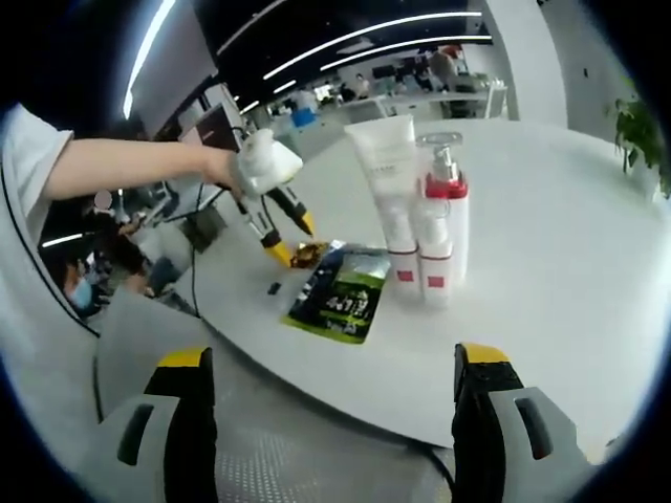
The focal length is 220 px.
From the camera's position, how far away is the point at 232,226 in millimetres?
647

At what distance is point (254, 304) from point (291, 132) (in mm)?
3034

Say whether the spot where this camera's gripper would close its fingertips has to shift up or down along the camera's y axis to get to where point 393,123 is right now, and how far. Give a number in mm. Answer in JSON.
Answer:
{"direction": "up", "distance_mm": 162}

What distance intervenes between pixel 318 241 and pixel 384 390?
0.28m

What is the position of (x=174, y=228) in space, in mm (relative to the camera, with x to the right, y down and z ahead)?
(-1205, -182, 1390)

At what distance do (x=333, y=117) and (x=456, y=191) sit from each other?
8.808 feet

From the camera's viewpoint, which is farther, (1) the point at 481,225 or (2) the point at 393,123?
(1) the point at 481,225

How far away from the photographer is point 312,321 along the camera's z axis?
0.878ft

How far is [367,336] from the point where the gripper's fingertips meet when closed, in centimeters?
10.8

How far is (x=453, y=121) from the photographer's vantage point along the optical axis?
2.624ft

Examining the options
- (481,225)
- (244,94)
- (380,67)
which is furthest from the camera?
(244,94)

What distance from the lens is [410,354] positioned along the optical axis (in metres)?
0.19

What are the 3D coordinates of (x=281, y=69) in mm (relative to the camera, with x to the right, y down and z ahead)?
(-1013, -3669, 3253)

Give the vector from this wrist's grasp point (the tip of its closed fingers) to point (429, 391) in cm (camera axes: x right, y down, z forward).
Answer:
(7.6, 6.9, 3.0)

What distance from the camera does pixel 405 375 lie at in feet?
0.58

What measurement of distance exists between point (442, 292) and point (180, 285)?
593mm

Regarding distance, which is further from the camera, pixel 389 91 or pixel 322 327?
pixel 389 91

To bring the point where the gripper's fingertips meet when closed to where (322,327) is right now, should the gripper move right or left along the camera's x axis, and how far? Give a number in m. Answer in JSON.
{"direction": "left", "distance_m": 0.023}

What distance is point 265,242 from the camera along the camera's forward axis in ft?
1.04

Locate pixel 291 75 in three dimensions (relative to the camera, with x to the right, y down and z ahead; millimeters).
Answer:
(-804, -3548, 3375)

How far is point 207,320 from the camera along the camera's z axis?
1.130ft

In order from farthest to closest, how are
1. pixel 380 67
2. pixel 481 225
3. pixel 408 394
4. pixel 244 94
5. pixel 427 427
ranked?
1. pixel 244 94
2. pixel 380 67
3. pixel 481 225
4. pixel 408 394
5. pixel 427 427

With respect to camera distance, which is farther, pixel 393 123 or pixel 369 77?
pixel 369 77

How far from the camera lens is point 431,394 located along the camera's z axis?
6.07 inches

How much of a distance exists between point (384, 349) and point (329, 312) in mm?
85

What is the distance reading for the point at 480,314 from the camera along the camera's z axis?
0.624ft

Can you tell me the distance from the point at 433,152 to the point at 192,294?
51.8 cm
